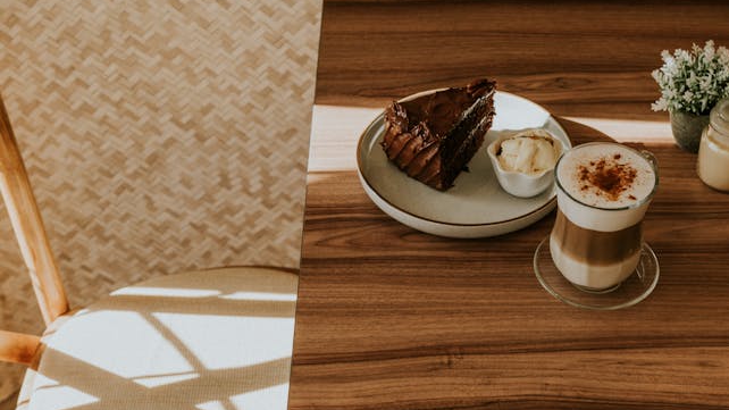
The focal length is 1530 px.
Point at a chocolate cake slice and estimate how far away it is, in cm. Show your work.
Position in the image: (438, 132)
Opposite edges: (392, 162), (494, 89)
Size in pixels = sqrt((494 - 392)^2 + (162 - 89)^2) = 125 px
True size ≈ 12.5 cm
Depth = focal length * true size / size in pixels = 1530 * 12.5 / 125 = 153.0 cm
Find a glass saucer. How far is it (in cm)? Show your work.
Position in the image: (597, 298)
Opposite edges: (535, 276), (655, 285)
Size in pixels = sqrt((655 - 535)^2 + (285 - 276)^2) = 120 px
True size ≈ 11.5 cm
Depth = focal length * true size / size in pixels = 1530 * 11.5 / 120 = 146.6 cm
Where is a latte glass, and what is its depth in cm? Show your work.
Position in the image: (601, 214)
Opposite edges: (588, 291), (613, 142)
Size in pixels = sqrt((613 - 588)^2 + (291 - 142)^2) = 151 px
True size ≈ 14.0 cm
Depth = focal length * true size / size in pixels = 1530 * 14.0 / 151 = 141.9 cm
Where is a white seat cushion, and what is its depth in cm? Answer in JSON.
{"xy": [170, 399], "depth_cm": 169.1}
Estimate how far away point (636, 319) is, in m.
1.432
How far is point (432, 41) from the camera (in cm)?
169.6
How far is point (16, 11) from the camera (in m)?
1.891
